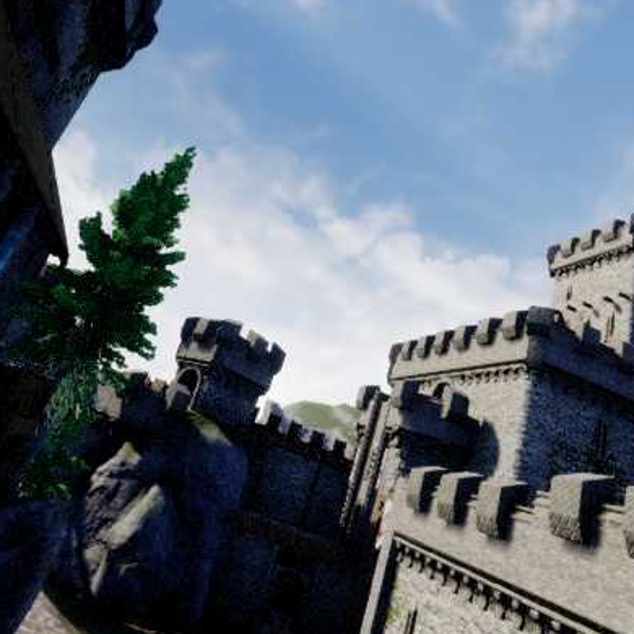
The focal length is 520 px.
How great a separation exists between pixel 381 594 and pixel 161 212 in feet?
72.3

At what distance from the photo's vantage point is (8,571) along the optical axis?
14.5m

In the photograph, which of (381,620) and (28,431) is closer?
(28,431)

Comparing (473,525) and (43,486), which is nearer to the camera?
(473,525)

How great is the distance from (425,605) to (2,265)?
74.6 feet

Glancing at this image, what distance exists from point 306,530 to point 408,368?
17.1 metres

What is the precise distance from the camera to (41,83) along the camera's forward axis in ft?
61.9

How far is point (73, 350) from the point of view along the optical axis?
16853 mm

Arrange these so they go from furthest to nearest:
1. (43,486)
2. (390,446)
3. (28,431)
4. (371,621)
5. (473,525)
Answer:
1. (390,446)
2. (43,486)
3. (371,621)
4. (473,525)
5. (28,431)

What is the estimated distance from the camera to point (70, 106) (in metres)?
22.7

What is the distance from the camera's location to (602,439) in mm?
34569

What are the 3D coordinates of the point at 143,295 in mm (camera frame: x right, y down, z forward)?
(-6004, -833, 17617)

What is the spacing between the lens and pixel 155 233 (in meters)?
18.8

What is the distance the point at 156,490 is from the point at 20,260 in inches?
757

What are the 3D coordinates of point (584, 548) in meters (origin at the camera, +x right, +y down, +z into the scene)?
(8.30, 7.05, 18.29)

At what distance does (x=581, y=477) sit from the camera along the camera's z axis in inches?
756

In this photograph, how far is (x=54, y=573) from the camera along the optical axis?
98.9ft

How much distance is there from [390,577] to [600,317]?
31.2 meters

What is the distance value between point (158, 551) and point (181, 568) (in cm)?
174

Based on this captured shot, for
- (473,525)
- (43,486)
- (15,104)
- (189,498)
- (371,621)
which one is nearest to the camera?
(15,104)

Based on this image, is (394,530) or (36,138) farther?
(394,530)

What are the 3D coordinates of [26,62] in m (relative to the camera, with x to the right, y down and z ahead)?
(-10.31, -9.02, 16.65)

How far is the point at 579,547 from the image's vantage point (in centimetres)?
1848
